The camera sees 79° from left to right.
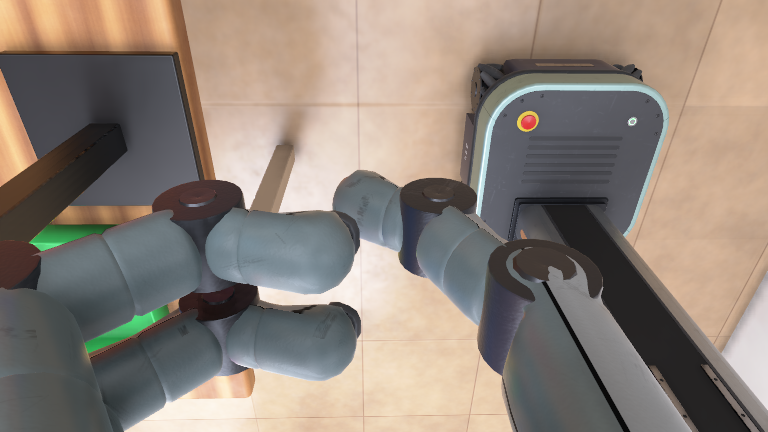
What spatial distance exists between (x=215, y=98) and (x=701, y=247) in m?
1.591

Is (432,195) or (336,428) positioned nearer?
(432,195)

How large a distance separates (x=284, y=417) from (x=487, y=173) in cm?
143.8

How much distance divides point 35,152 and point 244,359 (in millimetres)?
507

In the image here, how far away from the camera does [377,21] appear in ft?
3.810

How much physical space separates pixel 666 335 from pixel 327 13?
99.3cm

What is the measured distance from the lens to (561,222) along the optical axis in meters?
1.071

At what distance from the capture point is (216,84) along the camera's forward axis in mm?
1232

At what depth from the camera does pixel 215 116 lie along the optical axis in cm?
127.7

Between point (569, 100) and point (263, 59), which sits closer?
point (569, 100)

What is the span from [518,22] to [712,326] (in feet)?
4.571

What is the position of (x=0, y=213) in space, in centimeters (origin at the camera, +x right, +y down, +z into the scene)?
(-25.7, -0.2, 31.4)

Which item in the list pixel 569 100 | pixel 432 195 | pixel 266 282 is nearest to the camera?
pixel 266 282

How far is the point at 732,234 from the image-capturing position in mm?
1534

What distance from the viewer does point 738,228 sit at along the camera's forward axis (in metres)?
1.522

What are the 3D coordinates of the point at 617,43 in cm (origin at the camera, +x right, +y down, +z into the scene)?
(60.0, -44.3, 120.5)

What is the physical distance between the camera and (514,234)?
118.2 cm

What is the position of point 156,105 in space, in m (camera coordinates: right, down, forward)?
(-0.219, -0.106, 0.452)

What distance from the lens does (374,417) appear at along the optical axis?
1984 mm

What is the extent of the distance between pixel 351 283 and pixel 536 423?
5.095ft

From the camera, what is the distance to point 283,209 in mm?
1437

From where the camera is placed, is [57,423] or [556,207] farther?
[556,207]

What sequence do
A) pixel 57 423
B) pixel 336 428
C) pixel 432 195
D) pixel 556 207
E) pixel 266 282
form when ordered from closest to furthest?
pixel 57 423
pixel 266 282
pixel 432 195
pixel 556 207
pixel 336 428
